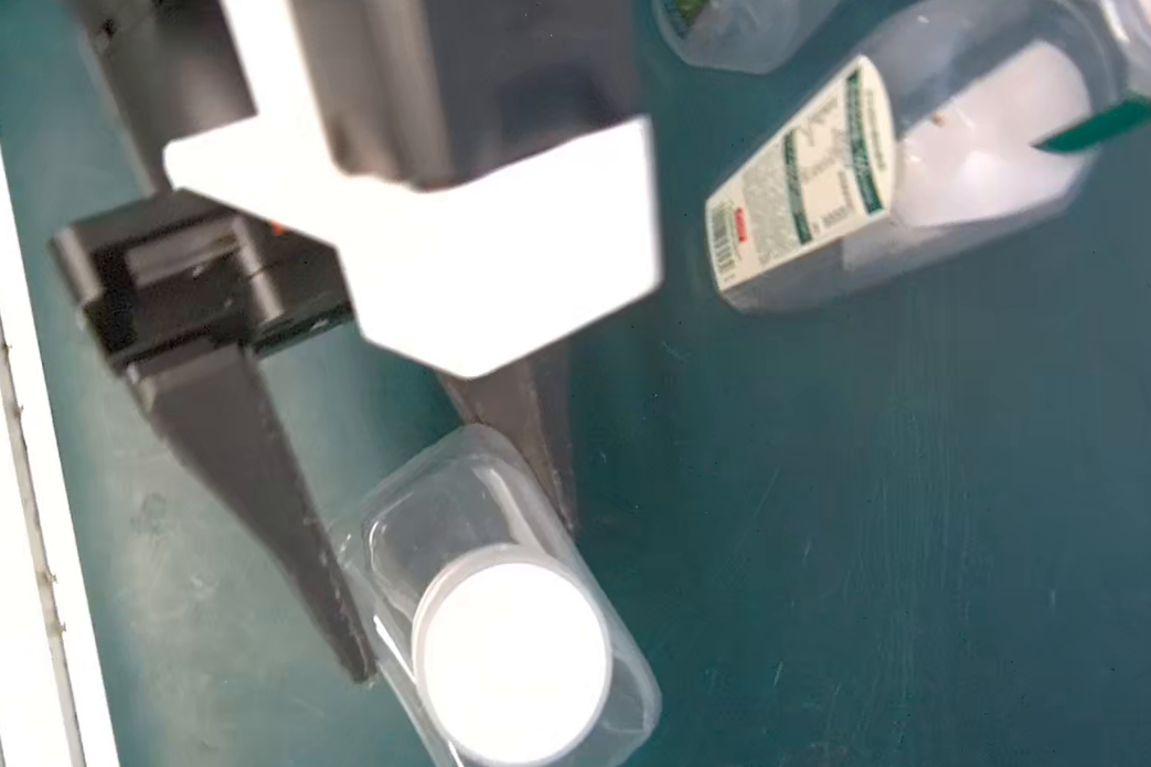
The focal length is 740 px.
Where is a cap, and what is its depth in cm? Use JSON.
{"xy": [512, 666], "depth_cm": 14.1}
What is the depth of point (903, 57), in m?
0.203
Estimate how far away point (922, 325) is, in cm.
33.8
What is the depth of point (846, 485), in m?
0.331
